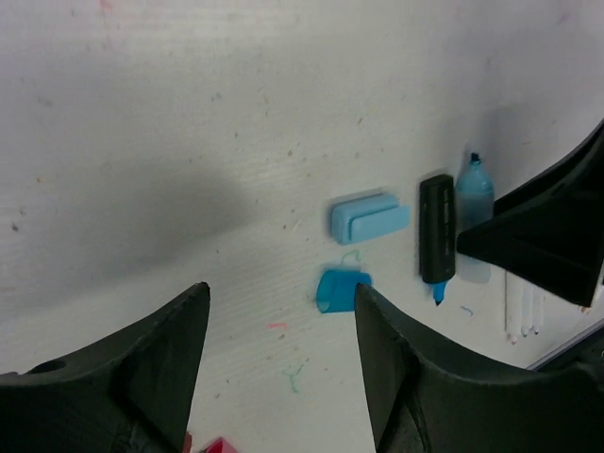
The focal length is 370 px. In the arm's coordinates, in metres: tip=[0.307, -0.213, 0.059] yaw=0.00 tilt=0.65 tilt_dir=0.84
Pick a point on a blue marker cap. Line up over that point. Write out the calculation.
Blue marker cap: pixel (437, 287)
Where the gripper would land: (245, 244)
Offset right in the picture ~ 0.139 m
Offset up in the picture ~ -0.058 m
Picture right, in the arm's axes = (cos(yaw), sin(yaw)) = (cos(0.00), sin(0.00)) = (1.000, 0.000)
Picture up, in the arm's axes = (-sin(yaw), cos(yaw)) = (0.000, 1.000)
Move = offset right * picture right + offset up * picture up = 0.139 * (1.000, 0.000) + (-0.058) * (0.000, 1.000) = (0.139, -0.058) m
New position = tip + move = (0.307, -0.213) + (0.139, -0.058) = (0.446, -0.271) m
Length of the move = sqrt(0.139**2 + (-0.058)**2) = 0.151 m
Lined up before moving (within 0.02 m)? 0.151 >= 0.02, so no
